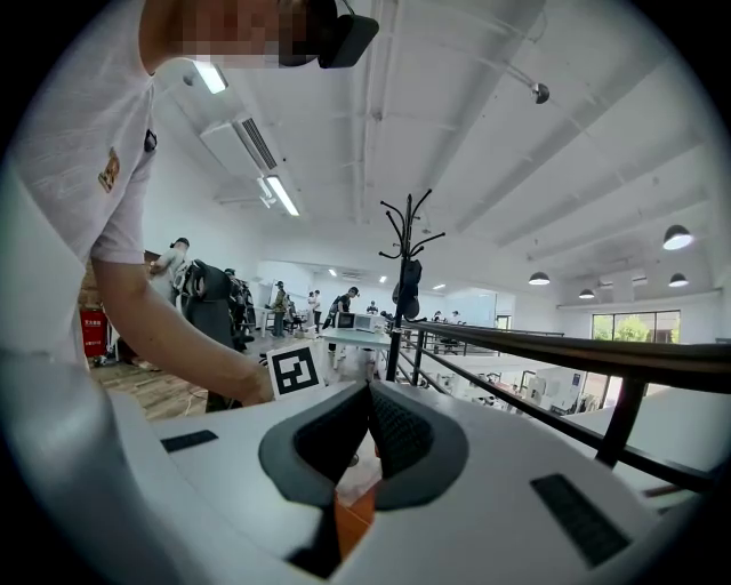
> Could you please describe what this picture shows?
The picture shows a wide-angle view past dark gripper jaws into a white-ceilinged indoor workspace, with a person in a light short-sleeved shirt close by on the left, other people in the background, and a black railing on the right.
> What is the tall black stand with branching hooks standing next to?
A black railing
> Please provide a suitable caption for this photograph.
A fisheye view from a gripper in a bright, open workspace with several people.
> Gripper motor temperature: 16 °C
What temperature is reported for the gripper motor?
The gripper motor temperature is reported as 16 °C.
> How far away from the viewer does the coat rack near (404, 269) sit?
0.87m
